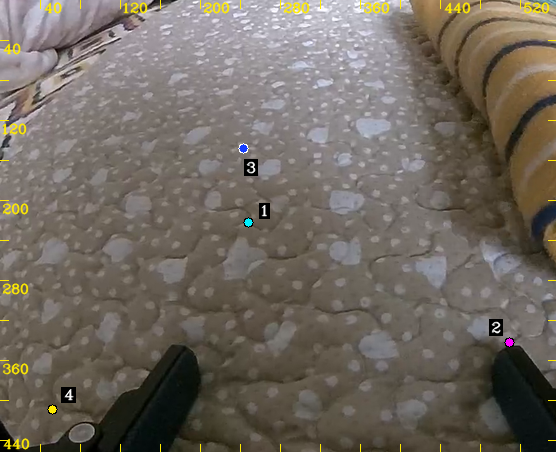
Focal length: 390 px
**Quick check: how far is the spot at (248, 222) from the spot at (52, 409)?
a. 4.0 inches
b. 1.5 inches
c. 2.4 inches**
a

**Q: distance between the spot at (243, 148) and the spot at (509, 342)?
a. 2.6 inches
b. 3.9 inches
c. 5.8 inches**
c

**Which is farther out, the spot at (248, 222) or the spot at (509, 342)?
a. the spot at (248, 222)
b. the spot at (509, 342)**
a

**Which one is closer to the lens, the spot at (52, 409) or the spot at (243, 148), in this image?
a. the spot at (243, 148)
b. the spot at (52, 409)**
b

